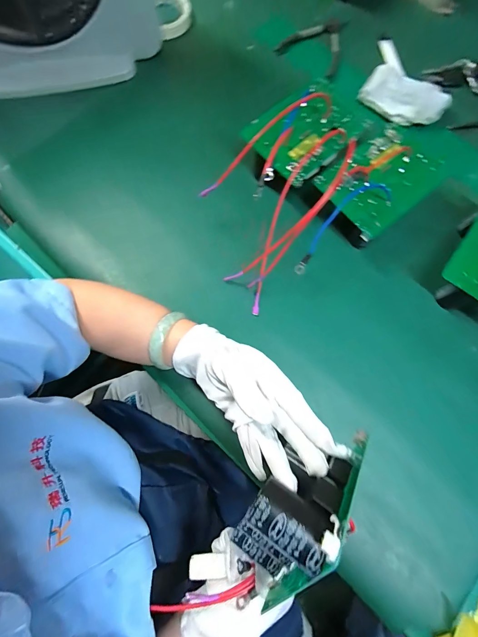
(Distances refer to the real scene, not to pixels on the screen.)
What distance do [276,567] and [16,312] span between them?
0.324m

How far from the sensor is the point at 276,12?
51.9 cm

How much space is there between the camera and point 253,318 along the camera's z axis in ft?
1.368

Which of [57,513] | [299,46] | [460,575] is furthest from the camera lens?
[299,46]

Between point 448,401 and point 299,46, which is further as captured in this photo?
point 299,46

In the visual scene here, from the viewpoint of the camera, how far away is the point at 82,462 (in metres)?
0.265

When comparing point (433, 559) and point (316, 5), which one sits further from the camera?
point (316, 5)

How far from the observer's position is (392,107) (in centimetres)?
46.8

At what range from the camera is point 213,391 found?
30.4cm

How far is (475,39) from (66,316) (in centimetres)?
80.9

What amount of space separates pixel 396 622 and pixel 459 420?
0.232 metres

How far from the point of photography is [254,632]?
28.4 centimetres

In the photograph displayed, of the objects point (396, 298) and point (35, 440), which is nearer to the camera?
point (35, 440)

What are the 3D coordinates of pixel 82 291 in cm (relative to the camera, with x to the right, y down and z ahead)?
(-18.2, -3.1, 34.0)

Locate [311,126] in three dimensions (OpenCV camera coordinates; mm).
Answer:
(101, -269, 411)

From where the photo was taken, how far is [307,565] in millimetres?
185

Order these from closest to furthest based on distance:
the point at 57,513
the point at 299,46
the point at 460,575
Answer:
the point at 57,513 < the point at 460,575 < the point at 299,46

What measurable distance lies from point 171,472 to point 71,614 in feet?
0.654

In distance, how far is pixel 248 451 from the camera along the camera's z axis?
0.838ft

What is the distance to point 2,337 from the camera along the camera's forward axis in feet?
0.755

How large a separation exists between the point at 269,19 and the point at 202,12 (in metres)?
0.119

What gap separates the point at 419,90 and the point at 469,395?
0.474 meters

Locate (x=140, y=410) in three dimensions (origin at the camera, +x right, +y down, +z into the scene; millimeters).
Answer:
(-152, 143, 453)
